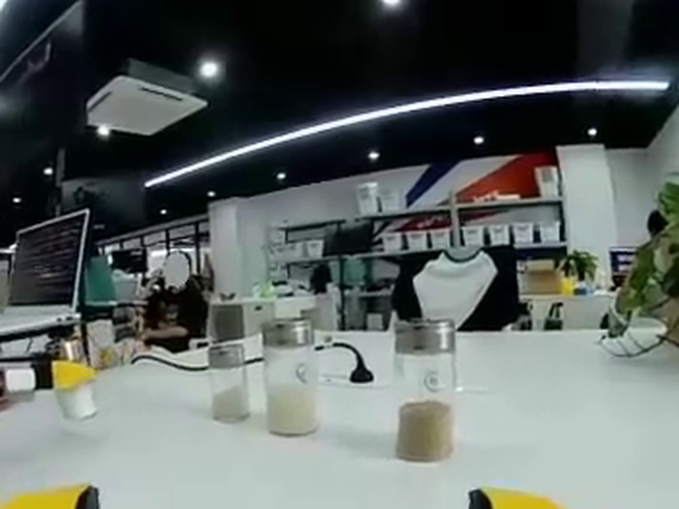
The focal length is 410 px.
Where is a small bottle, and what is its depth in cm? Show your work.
Position in the image: (290, 353)
Edge pixels: (288, 320), (293, 433)
Apparent size = √((293 - 288)² + (433 - 320)²) = 113 px
True size ≈ 12.0 cm
Depth = focal length · true size / apparent size = 410 · 12.0 / 113 = 43.5 cm
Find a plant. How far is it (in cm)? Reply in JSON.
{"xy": [581, 263], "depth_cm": 239.7}
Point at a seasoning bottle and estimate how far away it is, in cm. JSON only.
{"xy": [427, 376], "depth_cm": 32.1}
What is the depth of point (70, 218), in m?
0.864
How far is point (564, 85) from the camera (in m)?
2.565
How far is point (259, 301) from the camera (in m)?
3.771
